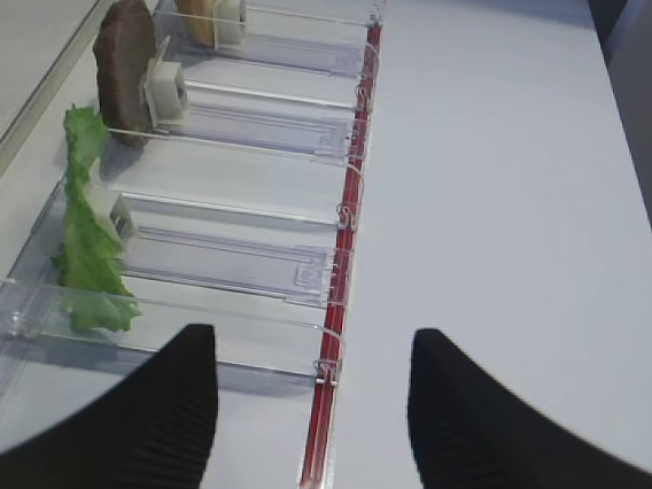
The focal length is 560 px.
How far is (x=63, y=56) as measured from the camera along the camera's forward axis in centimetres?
43.5

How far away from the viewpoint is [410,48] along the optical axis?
481mm

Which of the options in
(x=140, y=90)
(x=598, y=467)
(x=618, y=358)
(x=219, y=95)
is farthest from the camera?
(x=219, y=95)

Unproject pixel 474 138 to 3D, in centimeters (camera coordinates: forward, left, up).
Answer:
(42.0, -11.1, 7.9)

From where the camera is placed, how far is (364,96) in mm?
440

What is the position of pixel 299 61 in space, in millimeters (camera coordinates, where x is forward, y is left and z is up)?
(462, 22, 151)

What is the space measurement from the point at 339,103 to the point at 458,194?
0.393ft

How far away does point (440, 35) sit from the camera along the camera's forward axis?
49.6 centimetres

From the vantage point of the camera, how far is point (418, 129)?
42.2 cm

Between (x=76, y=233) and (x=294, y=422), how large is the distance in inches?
5.56

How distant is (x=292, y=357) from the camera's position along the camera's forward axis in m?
0.307

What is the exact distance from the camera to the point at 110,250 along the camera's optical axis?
0.808ft

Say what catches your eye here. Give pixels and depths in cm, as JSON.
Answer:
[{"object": "red strip", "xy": [338, 324], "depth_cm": 32.0}]

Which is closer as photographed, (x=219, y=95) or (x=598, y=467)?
(x=598, y=467)

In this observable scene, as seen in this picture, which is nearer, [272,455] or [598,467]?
[598,467]

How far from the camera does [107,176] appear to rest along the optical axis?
0.374 meters

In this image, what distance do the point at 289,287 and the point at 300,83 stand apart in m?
0.190

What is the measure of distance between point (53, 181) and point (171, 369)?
322mm
